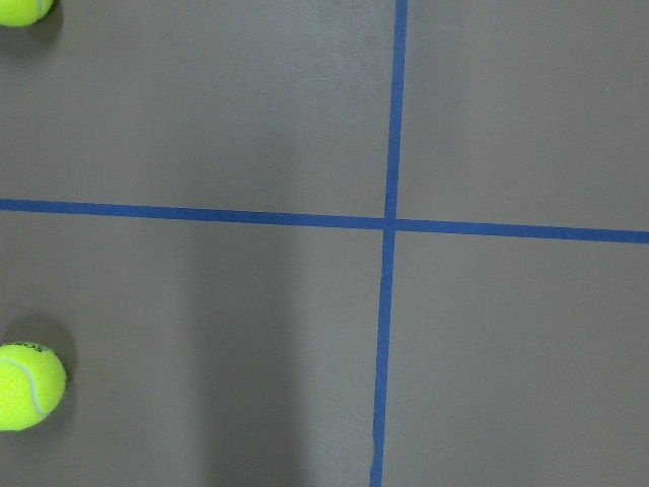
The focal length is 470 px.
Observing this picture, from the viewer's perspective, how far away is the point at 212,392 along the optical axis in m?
0.41

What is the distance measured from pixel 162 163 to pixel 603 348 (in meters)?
0.41

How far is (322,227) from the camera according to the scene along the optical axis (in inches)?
15.88

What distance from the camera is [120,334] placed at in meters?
0.41

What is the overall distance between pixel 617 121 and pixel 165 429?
1.539 ft

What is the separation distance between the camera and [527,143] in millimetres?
398

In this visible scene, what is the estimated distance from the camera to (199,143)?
1.334 feet

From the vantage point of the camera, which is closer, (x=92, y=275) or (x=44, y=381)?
(x=44, y=381)

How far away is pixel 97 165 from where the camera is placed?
40.9 cm

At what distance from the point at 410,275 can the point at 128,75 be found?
30.1cm

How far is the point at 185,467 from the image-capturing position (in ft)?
1.33

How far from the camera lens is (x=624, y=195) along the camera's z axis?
1.297 ft

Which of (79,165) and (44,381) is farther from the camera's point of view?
(79,165)

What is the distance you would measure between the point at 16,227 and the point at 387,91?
0.35 metres

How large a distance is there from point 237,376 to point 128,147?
22.1cm

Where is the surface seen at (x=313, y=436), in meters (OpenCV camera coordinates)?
(-0.009, 0.168, 0.403)

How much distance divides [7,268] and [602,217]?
517 mm

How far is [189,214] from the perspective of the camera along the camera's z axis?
40.6 centimetres

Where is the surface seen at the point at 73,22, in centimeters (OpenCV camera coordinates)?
(-22.1, -19.3, 41.1)

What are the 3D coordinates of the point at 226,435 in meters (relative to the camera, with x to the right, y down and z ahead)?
(-0.085, 0.168, 0.405)

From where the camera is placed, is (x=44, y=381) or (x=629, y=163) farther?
(x=629, y=163)
